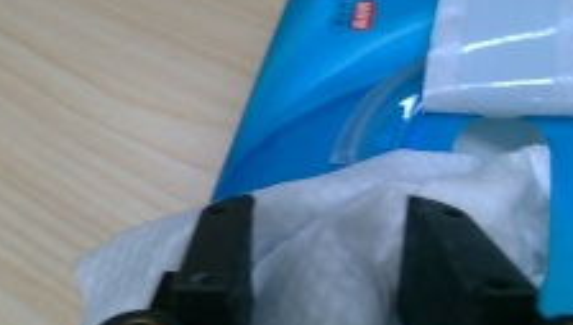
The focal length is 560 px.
Along the camera's viewing axis, point (19, 78) is 22.7 cm out.
Point (193, 34) appears at a camera distance of 24.3 cm.
Point (213, 303) appears at a camera distance of 7.0 cm.
The Euclidean distance from point (134, 211) to point (57, 267) measures 3.1 cm.
Seen from the camera, point (75, 180) lies at a depth of 19.8 cm.
The Euclidean distance from point (213, 303) to point (193, 34) measures 18.9 cm.
